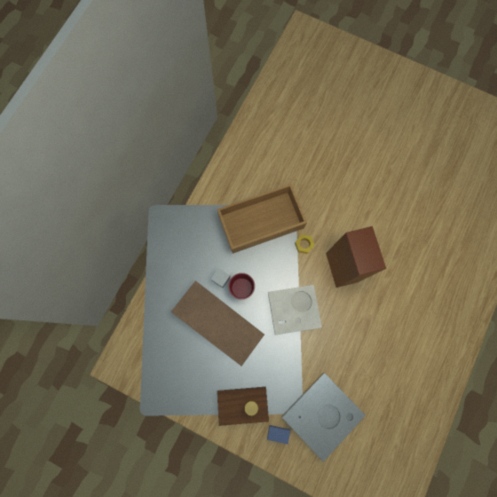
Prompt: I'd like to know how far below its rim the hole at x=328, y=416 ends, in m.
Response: 0.010 metres.

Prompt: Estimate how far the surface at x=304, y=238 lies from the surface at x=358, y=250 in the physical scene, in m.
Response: 0.202 metres.

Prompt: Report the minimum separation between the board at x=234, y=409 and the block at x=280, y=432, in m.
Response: 0.009 metres.

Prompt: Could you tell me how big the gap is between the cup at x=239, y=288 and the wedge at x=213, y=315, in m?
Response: 0.024 metres.

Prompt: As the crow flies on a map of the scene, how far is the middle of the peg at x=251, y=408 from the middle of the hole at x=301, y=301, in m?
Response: 0.248 metres.

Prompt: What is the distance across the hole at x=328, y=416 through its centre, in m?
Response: 0.049 metres.

